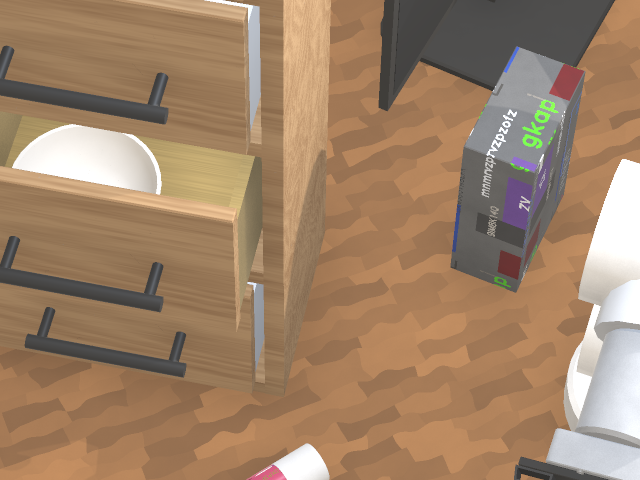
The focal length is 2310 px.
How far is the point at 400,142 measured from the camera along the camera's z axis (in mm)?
1942

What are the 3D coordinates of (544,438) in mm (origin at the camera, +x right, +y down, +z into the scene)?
(174, 154, 1788)

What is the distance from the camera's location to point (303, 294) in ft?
5.948

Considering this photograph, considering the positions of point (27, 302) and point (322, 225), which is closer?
point (27, 302)

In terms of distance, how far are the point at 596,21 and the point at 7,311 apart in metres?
0.590

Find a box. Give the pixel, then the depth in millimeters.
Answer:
(515, 168), 1726 millimeters

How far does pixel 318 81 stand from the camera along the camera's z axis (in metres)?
1.656

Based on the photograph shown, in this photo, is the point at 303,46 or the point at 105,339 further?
the point at 105,339

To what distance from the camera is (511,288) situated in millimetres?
1858

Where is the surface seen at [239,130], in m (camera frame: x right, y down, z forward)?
(-0.052, -0.071, 1.501)

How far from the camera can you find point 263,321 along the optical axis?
5.881ft

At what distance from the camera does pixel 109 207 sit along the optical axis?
153.2 cm

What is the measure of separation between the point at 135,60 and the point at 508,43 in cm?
60.0

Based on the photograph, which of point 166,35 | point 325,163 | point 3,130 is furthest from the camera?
point 325,163

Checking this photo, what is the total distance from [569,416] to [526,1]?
416mm

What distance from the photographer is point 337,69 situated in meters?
1.984

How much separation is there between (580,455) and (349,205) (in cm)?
43.8

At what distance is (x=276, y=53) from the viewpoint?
144.4 cm
